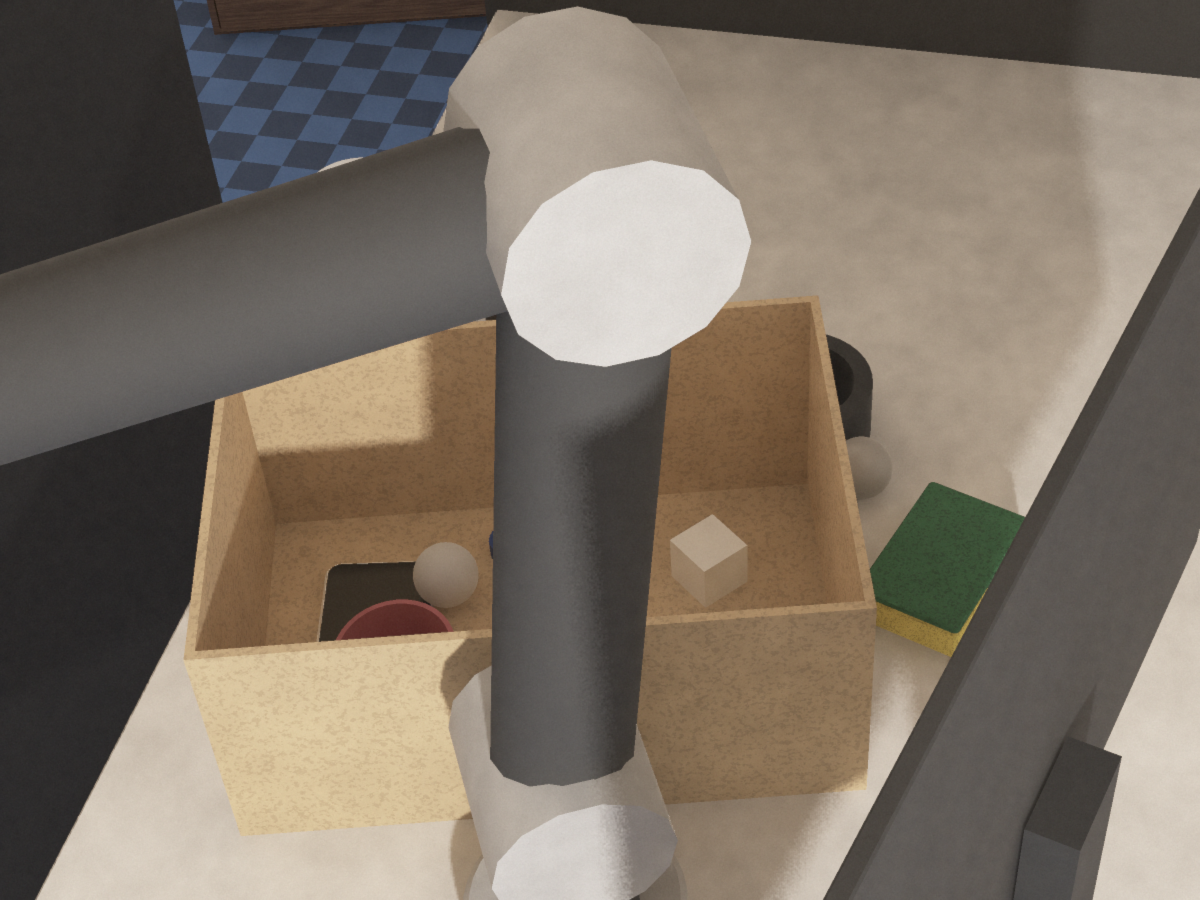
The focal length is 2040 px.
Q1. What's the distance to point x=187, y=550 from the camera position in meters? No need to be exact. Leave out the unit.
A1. 2.2

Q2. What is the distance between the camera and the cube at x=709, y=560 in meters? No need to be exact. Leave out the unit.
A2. 1.3

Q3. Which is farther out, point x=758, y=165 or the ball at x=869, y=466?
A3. point x=758, y=165

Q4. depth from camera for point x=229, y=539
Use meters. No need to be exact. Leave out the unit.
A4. 1.2

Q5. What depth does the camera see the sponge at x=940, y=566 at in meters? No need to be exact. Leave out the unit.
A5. 1.3

